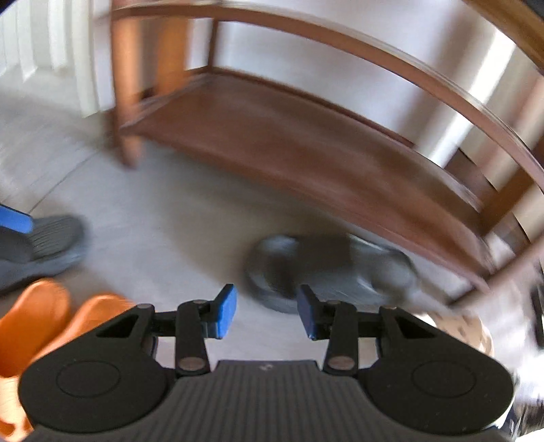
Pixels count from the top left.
The z-distance from the camera to the spot at (207, 21) is 37 centimeters.
Along the optical axis, the spot at (408, 161) is offset behind the spot at (124, 138) by 8 centimeters.
A string stretched from the spot at (159, 245) to the spot at (408, 161) would measure 45 centimeters.
The spot at (248, 291) is at a depth of 31 centimeters.
The segment joining the spot at (393, 344) and the spot at (207, 21) has a length of 57 centimeters.
